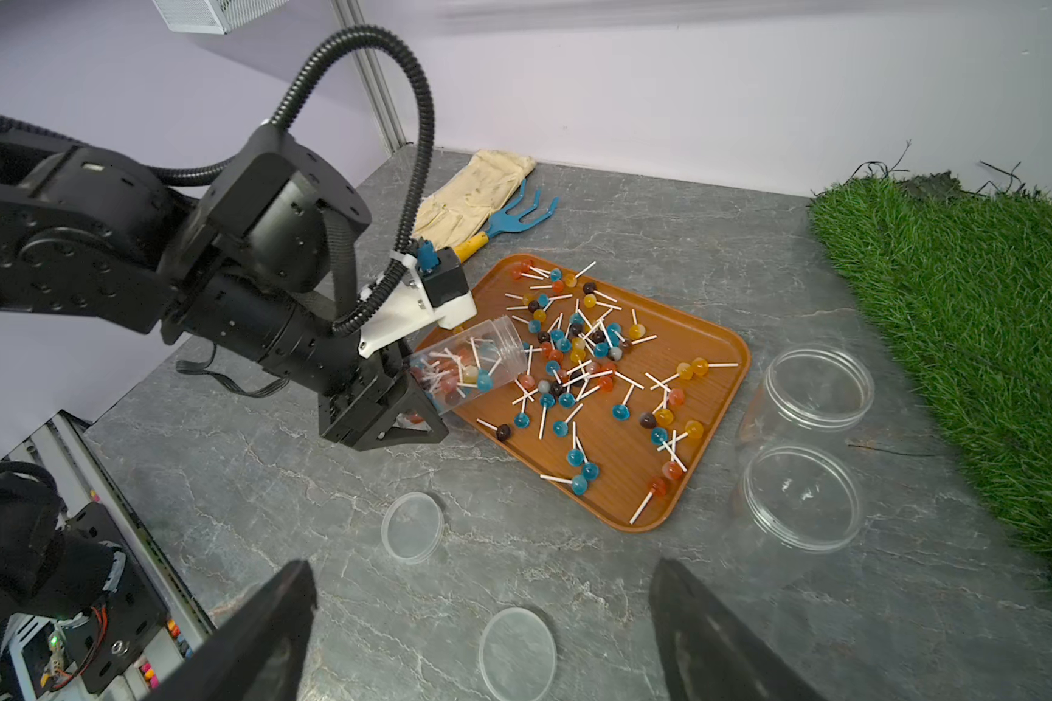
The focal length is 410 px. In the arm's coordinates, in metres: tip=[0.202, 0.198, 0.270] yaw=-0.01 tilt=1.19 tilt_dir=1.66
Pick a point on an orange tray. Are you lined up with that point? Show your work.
Orange tray: at (719, 391)
Where the gripper would land if lowered vertically: (567, 685)
Offset right in the image ~ 0.168 m
Offset up in the image ~ 0.202 m
Image right, in the arm's axes = (cos(yaw), sin(yaw)) = (cos(-0.01), sin(-0.01)) = (1.000, -0.010)
Image up, in the arm's axes = (-sin(yaw), cos(yaw)) = (0.010, 1.000)
Move = offset right * image right + offset up * image up = 0.168 * (1.000, -0.010) + 0.202 * (0.010, 1.000) = (0.170, 0.200) m
Target = tip + move = (0.202, 0.198) + (0.170, 0.200) = (0.372, 0.398) m
Length of the move = sqrt(0.170**2 + 0.200**2) = 0.262 m
Lined up (within 0.02 m)? 0.262 >= 0.02, so no
